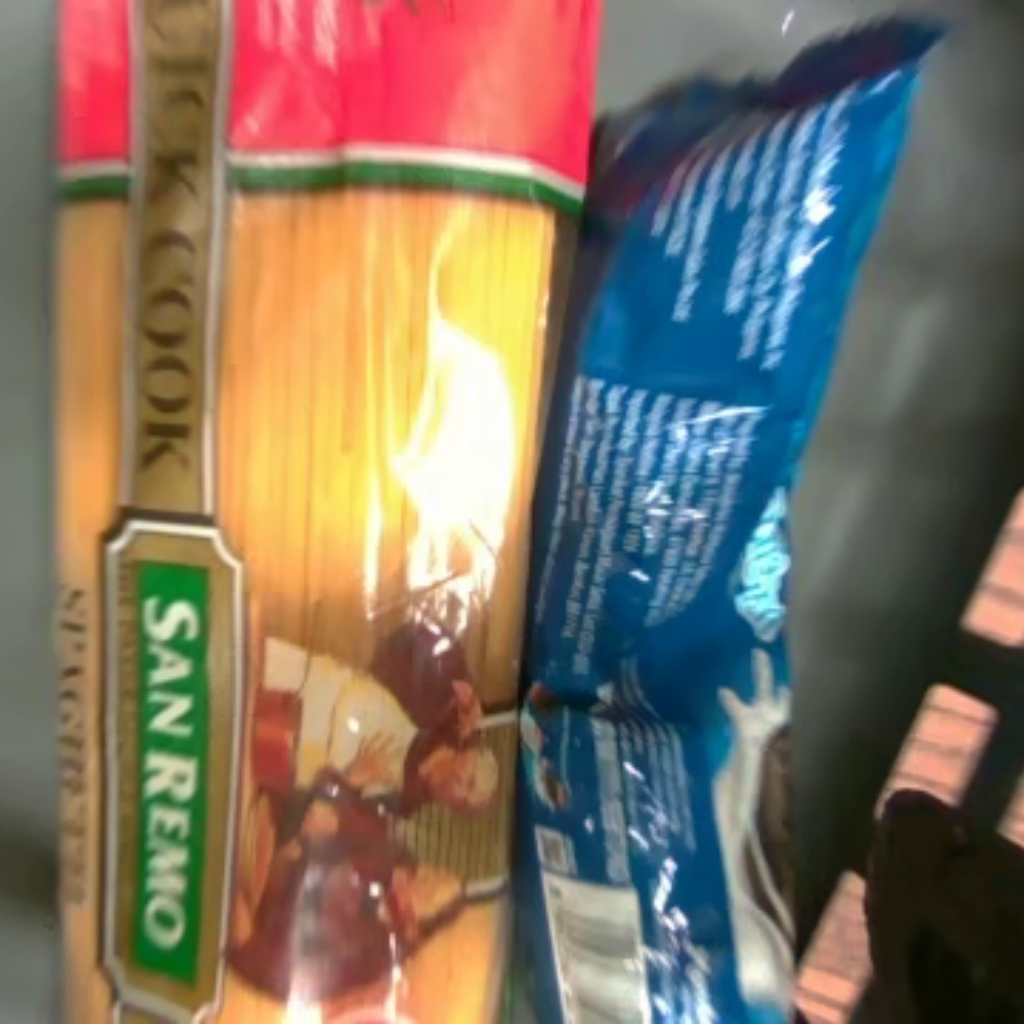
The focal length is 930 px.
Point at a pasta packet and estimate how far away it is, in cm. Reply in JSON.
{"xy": [322, 146], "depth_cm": 13.0}
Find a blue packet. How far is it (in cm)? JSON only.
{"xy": [746, 169], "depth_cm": 12.3}
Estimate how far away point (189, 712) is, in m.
0.14
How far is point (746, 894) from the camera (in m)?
0.14
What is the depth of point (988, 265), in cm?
16.7
